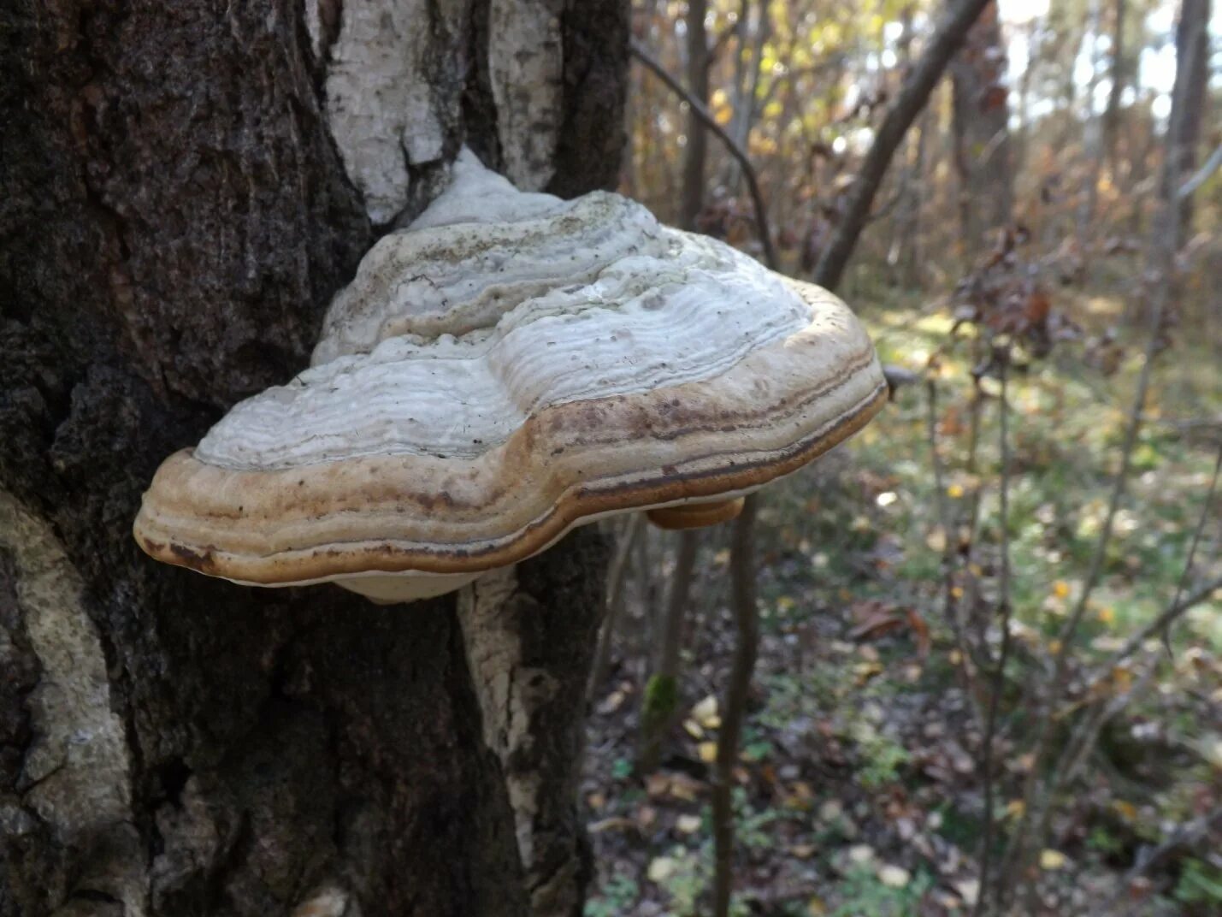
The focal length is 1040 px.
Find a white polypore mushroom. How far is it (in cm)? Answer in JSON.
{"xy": [515, 396], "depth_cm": 34.7}
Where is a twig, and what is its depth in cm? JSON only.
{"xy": [950, 553], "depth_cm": 94.4}
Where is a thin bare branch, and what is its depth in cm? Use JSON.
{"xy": [729, 145], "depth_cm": 63.5}
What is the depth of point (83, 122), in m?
0.368
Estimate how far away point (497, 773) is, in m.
0.468
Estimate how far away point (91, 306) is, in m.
0.376
